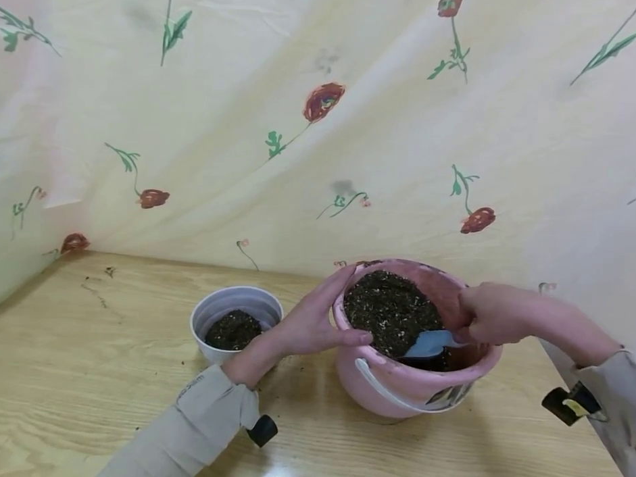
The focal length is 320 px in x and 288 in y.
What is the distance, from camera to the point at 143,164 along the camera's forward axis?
0.574 m

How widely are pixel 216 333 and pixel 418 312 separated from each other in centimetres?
31.8

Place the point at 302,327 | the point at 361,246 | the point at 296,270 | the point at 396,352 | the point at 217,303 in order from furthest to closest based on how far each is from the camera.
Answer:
the point at 296,270 > the point at 361,246 > the point at 217,303 > the point at 396,352 > the point at 302,327

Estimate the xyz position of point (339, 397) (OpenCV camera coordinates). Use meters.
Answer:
(0.033, 0.269, 0.488)

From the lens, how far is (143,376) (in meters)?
0.492

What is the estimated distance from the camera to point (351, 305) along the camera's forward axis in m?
0.448

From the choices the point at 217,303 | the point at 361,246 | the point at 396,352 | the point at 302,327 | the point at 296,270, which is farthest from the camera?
the point at 296,270

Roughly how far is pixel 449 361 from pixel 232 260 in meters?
0.481

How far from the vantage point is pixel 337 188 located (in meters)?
0.576

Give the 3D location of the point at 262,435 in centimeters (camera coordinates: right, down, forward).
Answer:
(-6.4, 25.1, 37.0)

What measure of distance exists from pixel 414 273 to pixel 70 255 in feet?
2.364

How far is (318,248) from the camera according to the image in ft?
2.239

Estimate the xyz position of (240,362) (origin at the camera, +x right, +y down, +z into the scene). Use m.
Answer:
(-0.087, 0.155, 0.362)

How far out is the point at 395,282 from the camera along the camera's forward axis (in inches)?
19.64

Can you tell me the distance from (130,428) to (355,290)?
0.362 meters

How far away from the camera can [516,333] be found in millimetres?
297

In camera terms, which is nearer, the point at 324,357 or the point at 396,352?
the point at 396,352

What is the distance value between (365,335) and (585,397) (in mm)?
195

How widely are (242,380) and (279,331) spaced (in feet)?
0.225

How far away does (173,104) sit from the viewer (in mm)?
504

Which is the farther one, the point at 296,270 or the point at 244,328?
the point at 296,270

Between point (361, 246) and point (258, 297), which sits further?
point (361, 246)

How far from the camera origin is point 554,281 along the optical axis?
631mm
